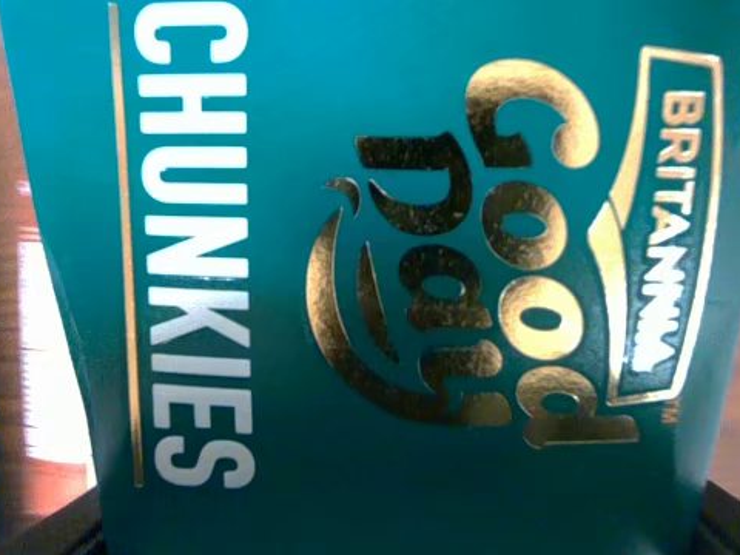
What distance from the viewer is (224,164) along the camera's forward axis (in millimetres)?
51

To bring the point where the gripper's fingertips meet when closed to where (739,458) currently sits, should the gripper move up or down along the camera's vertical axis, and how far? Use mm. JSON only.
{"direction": "down", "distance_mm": 30}

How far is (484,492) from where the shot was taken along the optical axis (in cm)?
5.4

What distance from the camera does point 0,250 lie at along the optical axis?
25.3cm

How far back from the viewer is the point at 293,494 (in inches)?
2.22

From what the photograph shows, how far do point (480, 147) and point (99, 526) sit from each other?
63mm

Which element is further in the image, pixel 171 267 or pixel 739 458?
pixel 739 458

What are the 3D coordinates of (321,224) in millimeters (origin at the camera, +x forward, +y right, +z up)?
(51, -5, 5)

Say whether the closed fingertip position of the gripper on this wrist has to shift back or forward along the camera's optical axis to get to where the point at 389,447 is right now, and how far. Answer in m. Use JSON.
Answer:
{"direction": "back", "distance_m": 0.040}

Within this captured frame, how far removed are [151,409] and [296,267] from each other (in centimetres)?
2.3

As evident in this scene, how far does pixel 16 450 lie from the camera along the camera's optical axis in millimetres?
260

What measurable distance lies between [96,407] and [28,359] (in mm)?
240

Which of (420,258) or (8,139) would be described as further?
(8,139)

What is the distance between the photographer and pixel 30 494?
25.9cm

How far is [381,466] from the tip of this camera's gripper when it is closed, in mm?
42

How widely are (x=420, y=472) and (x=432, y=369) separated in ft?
0.039

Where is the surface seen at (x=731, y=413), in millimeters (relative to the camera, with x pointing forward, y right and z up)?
(171, 129, -49)

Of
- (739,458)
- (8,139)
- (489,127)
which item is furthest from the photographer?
(8,139)

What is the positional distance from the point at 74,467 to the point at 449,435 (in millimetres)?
257

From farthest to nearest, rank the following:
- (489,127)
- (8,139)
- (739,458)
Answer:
1. (8,139)
2. (739,458)
3. (489,127)

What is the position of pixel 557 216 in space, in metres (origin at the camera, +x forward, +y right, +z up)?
(0.049, 0.019, 0.006)

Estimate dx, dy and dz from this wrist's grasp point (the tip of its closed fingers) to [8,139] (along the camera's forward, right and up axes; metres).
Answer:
(0.152, -0.178, 0.101)

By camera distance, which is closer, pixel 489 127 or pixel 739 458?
pixel 489 127

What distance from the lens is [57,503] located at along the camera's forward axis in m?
0.254

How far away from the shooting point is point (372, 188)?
50mm

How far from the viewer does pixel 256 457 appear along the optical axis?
56mm
